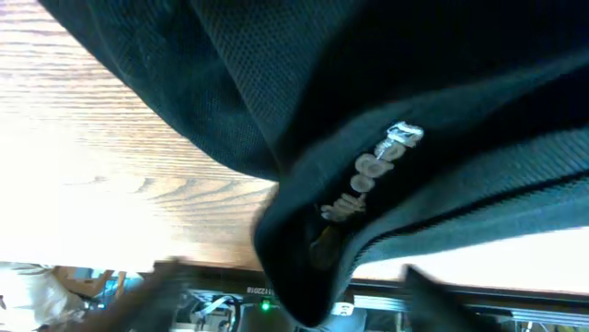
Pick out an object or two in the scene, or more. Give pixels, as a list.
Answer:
- logo (374,171)
- black fabric (415,75)

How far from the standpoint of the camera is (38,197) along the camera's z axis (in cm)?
25.2

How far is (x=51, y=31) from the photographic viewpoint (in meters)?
0.115

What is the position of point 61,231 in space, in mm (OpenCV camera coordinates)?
(-255, 71, 322)

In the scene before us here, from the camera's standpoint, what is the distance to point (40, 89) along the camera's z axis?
0.467 ft

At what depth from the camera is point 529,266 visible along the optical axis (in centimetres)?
25.9

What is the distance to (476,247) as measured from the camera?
9.31 inches

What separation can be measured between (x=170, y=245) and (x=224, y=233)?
3.46 inches

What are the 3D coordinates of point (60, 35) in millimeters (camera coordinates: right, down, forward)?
(-92, -51, 116)

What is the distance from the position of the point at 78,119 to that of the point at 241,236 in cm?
16.1

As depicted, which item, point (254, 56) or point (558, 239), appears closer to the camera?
point (254, 56)

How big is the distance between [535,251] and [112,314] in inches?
11.35

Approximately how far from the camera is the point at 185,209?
239 millimetres

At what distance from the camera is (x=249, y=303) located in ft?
1.109

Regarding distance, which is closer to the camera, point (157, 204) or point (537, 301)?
point (157, 204)

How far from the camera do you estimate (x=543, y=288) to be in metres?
0.300

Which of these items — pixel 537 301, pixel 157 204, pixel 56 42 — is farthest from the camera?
pixel 537 301

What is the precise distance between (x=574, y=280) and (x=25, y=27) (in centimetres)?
42.5
